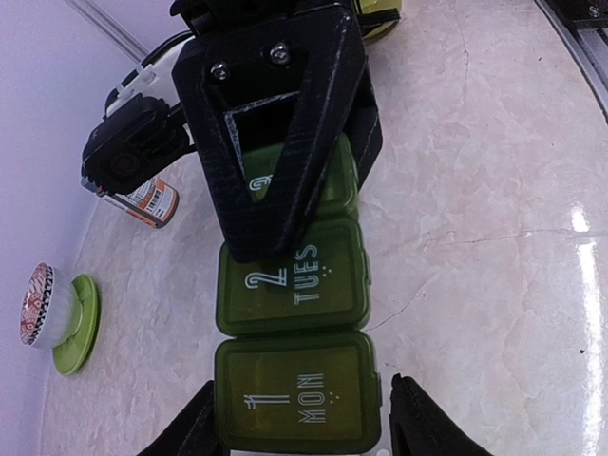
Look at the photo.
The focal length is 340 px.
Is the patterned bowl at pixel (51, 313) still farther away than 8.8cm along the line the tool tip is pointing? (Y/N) Y
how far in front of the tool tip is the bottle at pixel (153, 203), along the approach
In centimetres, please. 26.0cm
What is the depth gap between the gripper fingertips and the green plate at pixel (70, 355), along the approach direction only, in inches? 7.4in
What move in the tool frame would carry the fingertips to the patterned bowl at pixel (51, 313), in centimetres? left 31.8cm / down 15.2cm / forward 18.7cm
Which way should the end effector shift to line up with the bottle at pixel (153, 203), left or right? left
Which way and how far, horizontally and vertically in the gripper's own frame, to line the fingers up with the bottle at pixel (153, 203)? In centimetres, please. left 16.7cm / down 4.0cm
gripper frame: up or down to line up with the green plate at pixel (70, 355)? down
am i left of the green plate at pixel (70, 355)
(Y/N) N
